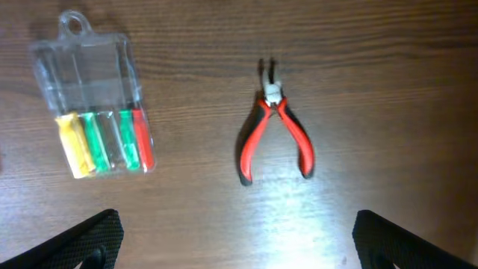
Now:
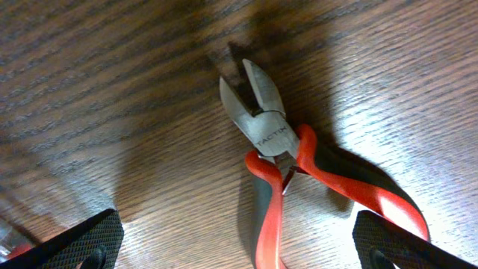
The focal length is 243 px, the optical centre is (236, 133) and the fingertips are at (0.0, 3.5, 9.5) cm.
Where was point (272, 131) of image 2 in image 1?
[274, 92]
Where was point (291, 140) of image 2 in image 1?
[279, 97]
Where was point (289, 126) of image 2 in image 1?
[280, 92]
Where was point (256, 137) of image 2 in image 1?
[267, 92]
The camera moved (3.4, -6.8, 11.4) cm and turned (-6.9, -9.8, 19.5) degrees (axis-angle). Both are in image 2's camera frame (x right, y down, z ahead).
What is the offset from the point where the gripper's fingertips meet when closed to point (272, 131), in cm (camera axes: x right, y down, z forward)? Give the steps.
In image 1: (274, 92)
Lens distortion: small
With the camera's turn undone = (274, 92) rotated by (6.9, 9.8, -19.5) degrees = (297, 41)
Parallax in y = 41 - 131 = -90 px
Pixels from centre = 41 - 133 = -92 px
Depth = (focal length · move down - pixels from centre · move ahead) / parallax = (243 · (-6.8) - (-92) · 11.4) / (-90) = (-1652.4 - (-1048.8)) / (-90) = -603.6 / (-90) = 6.7 cm
Right of the camera = (x - centre x) · depth / focal length = (272 - 236) · 6.7 / 243 = 1.0 cm
Down from the camera = (y - centre y) · depth / focal length = (131 - 133) · 6.7 / 243 = -0.1 cm
From the fingertips = (right, down, depth) - fingertips = (1.0, -0.1, 6.7) - (0.0, 3.5, 9.5) = (1.0, -3.6, -2.8) cm
If I closed now, would that point be between the fingertips? no
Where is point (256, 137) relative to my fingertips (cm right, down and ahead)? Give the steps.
In image 1: (267, 92)
Lens distortion: small
With the camera's turn undone = (267, 92) rotated by (6.9, 9.8, -19.5) degrees = (290, 44)
Parallax in y = 44 - 137 = -93 px
Pixels from centre = 44 - 133 = -89 px
Depth = (focal length · move down - pixels from centre · move ahead) / parallax = (243 · (-6.8) - (-89) · 11.4) / (-93) = (-1652.4 - (-1014.6)) / (-93) = -637.8 / (-93) = 6.9 cm
Right of the camera = (x - centre x) · depth / focal length = (256 - 236) · 6.9 / 243 = 0.6 cm
Down from the camera = (y - centre y) · depth / focal length = (137 - 133) · 6.9 / 243 = 0.1 cm
From the fingertips = (right, down, depth) - fingertips = (0.6, 0.1, 6.9) - (0.0, 3.5, 9.5) = (0.6, -3.4, -2.6) cm
If I closed now, would that point be between the fingertips? no
